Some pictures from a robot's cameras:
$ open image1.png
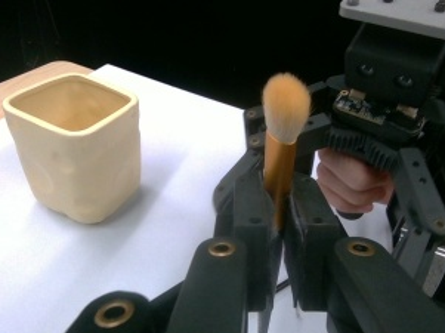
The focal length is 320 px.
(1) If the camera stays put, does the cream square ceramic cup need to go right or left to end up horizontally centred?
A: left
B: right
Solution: B: right
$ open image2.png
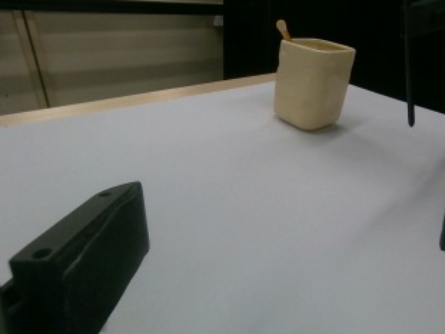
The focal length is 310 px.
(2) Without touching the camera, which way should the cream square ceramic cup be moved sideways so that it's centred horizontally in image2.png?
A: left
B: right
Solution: A: left
